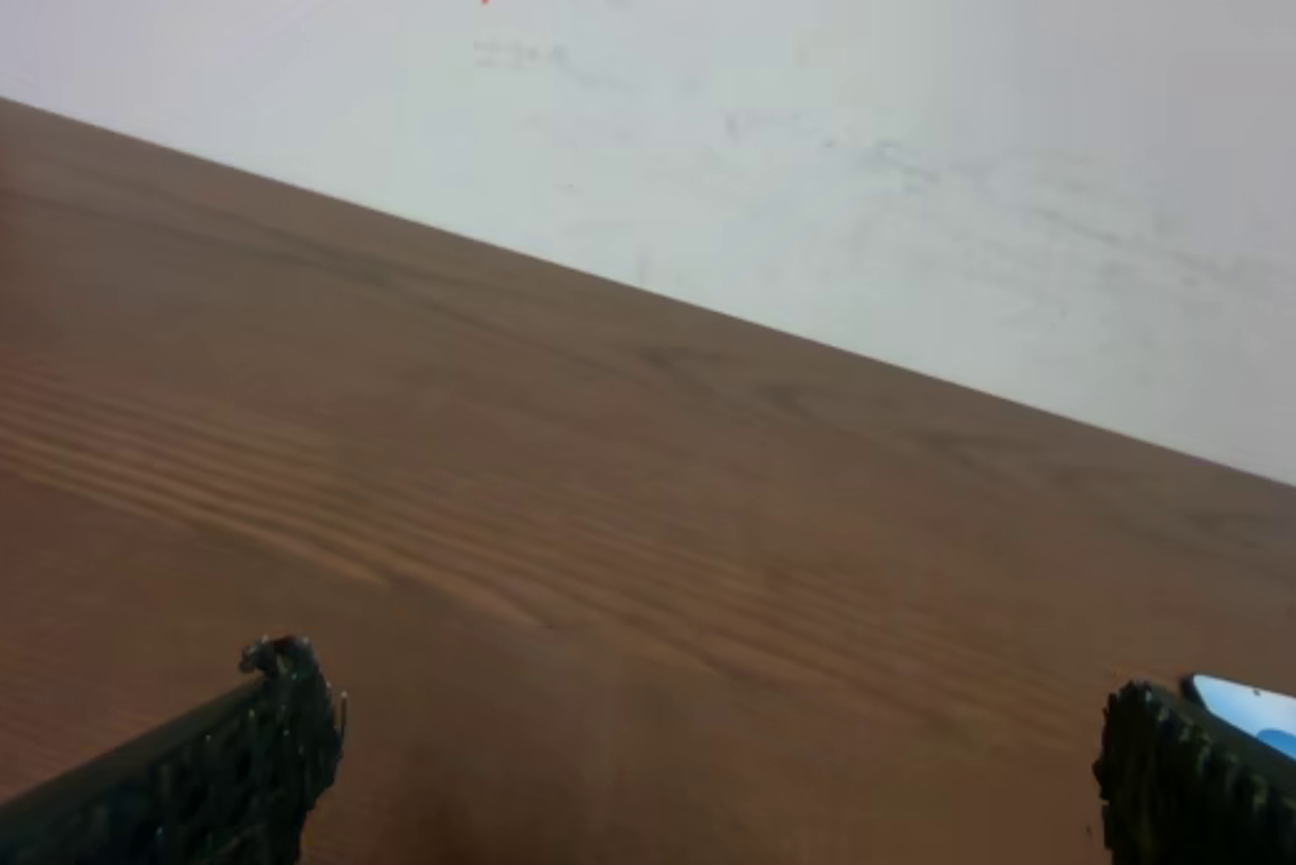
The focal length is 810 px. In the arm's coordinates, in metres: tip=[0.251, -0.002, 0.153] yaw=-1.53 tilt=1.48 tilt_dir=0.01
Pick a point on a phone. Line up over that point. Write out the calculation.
Phone: at (1287, 721)
Spot straight below the gripper: below the image
Offset right in the image ~ 0.326 m
Offset up in the image ~ 0.191 m
Image right, in the arm's axes = (cos(yaw), sin(yaw)) = (cos(-1.53), sin(-1.53)) = (0.041, -0.999)
Image up, in the arm's axes = (-sin(yaw), cos(yaw)) = (0.999, 0.041)
Move = offset right * image right + offset up * image up = 0.326 * (0.041, -0.999) + 0.191 * (0.999, 0.041) = (0.204, -0.318) m
New position = tip + move = (0.251, -0.002) + (0.204, -0.318) = (0.455, -0.320) m
Length of the move = sqrt(0.204**2 + (-0.318)**2) = 0.378 m
Lined up already (within 0.02 m)? 0.378 >= 0.02, so no
